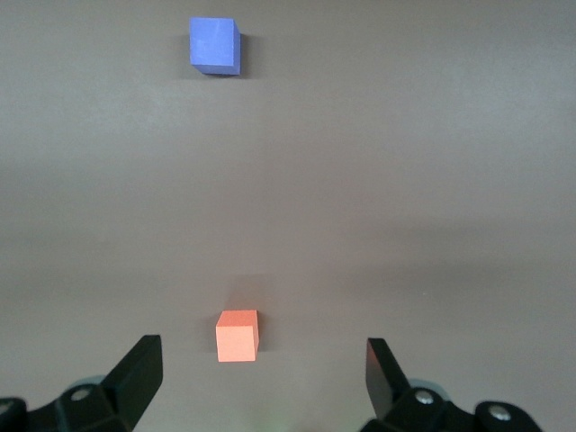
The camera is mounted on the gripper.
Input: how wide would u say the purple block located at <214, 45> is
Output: 71 mm
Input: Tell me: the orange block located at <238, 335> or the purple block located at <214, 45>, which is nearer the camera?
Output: The purple block is closest.
